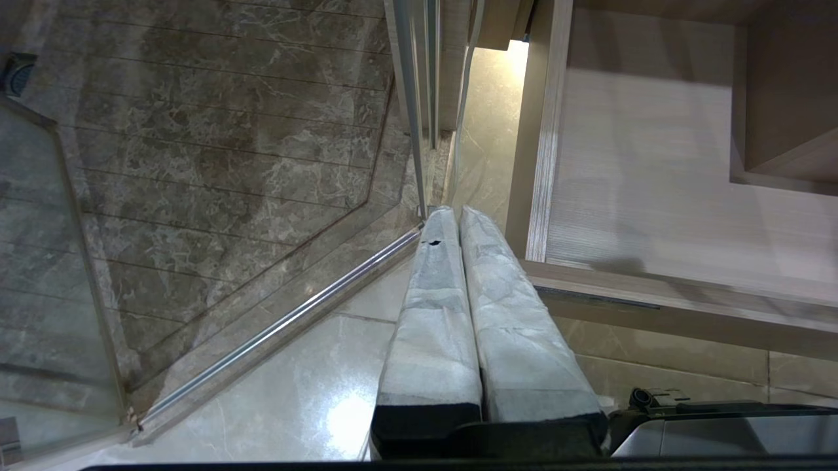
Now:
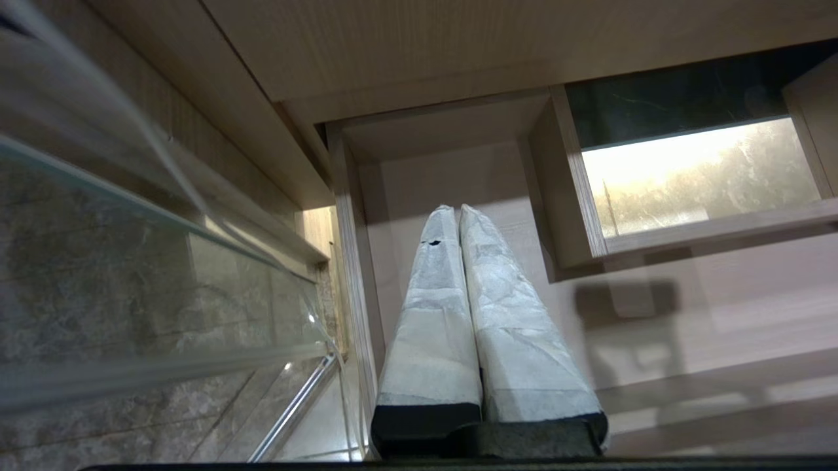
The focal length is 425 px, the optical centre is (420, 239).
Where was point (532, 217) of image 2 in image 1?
[730, 112]
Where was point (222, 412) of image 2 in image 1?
[299, 245]
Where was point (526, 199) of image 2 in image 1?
[729, 90]
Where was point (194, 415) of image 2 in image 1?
[271, 239]
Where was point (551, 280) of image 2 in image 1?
[732, 180]
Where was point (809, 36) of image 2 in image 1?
out of view
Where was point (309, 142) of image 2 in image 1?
out of view
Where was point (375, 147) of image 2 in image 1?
out of view
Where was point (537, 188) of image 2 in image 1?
[744, 81]
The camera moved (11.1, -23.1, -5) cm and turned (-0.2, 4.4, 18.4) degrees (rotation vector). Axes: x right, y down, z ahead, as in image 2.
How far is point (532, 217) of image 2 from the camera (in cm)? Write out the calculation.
Same point in image 1: (730, 112)
Lens distortion: small
With the camera's turn undone = (730, 112) rotated by (0.2, -4.4, -18.4) degrees = (631, 34)
Shift in y = 34 - 217 = -183 px
Pixels from centre = 34 - 239 = -205 px
Depth = (focal length · move down - pixels from centre · move ahead) / shift = (425 · (-23.1) - (-205) · (-5)) / (-183) = (-9817.5 - 1025) / (-183) = -10842.5 / (-183) = 59.2 cm
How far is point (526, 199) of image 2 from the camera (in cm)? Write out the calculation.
Same point in image 1: (729, 90)
Lens distortion: small
With the camera's turn undone = (729, 90) rotated by (0.2, -4.4, -18.4) degrees = (624, 14)
Shift in y = 14 - 199 = -185 px
Pixels from centre = 14 - 239 = -225 px
Depth = (focal length · move down - pixels from centre · move ahead) / shift = (425 · (-23.1) - (-225) · (-5)) / (-185) = (-9817.5 - 1125) / (-185) = -10942.5 / (-185) = 59.1 cm
